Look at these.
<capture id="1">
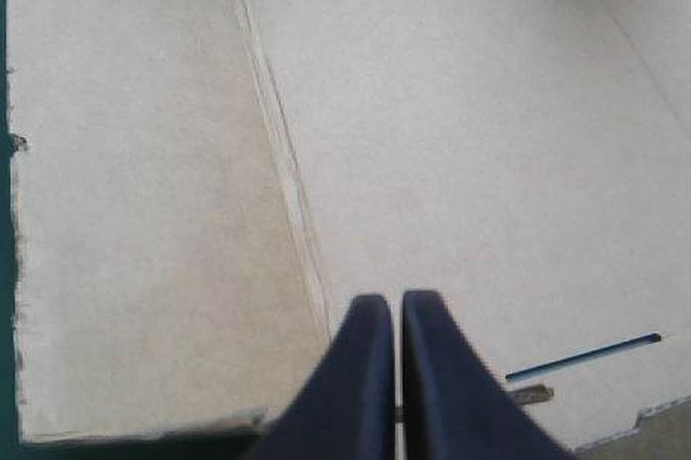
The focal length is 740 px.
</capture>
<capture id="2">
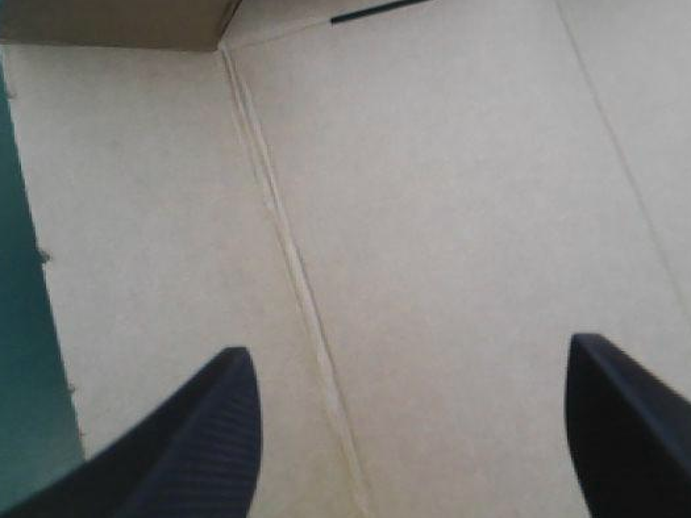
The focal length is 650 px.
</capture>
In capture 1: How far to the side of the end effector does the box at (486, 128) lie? About 4.2 cm to the right, I think.
